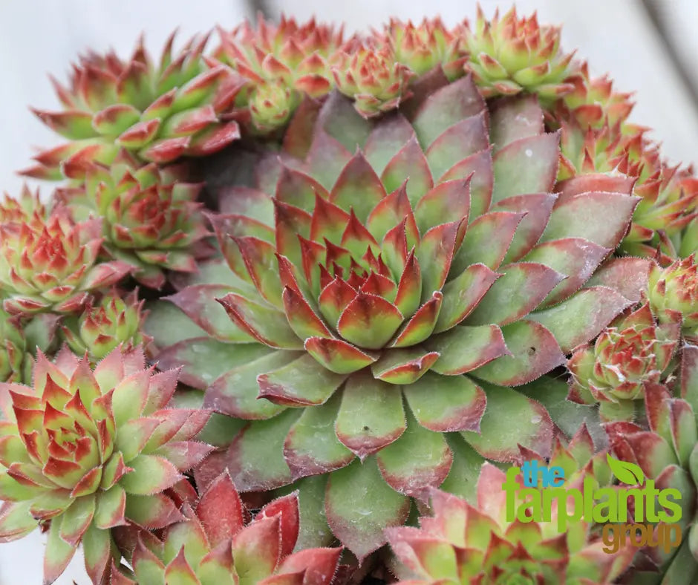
The sempervivum rosette at pixel (396,298) — how wide is it in reality? I need it in m.
Roughly 0.09m.

how big is the rosette bud at pixel (140,109) lengthwise
I need it in m.
Around 0.05m long.

How distant is the rosette bud at pixel (140,109) from the sempervivum rosette at pixel (396,298)? I need it in m.
About 0.07m, straight-line.

